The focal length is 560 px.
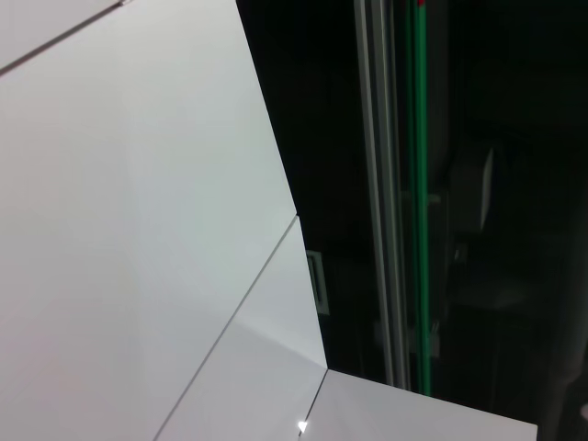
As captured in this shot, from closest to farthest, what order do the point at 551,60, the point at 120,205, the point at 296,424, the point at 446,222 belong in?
the point at 120,205 < the point at 296,424 < the point at 551,60 < the point at 446,222

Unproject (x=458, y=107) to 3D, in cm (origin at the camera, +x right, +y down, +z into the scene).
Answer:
(78.8, -53.2, 259.5)

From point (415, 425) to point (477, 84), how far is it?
188.0 cm

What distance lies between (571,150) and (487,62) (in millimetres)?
556

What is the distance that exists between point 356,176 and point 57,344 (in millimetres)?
2332

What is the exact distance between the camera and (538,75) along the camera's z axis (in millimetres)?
2411

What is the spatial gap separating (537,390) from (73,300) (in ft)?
11.611

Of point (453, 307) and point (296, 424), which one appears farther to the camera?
point (453, 307)

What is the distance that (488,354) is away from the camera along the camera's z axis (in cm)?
341.7

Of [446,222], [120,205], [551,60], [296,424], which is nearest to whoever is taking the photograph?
[120,205]

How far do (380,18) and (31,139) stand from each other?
206.5 centimetres

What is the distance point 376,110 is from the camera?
2.509 meters

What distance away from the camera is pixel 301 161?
2862 millimetres

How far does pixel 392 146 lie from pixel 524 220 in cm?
81.9

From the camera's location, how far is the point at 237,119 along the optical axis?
749 mm

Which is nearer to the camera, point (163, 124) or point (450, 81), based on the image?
point (163, 124)

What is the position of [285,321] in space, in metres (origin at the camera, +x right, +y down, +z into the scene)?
(-0.004, 0.165, 0.938)

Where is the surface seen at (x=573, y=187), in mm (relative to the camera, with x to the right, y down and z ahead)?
(1328, -164, 2627)

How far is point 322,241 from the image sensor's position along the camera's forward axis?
3.117m

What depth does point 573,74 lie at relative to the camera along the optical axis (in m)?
2.350

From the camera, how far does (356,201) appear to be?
2.832 metres

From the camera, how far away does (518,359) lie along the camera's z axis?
3367 millimetres

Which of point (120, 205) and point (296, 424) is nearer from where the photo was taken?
point (120, 205)
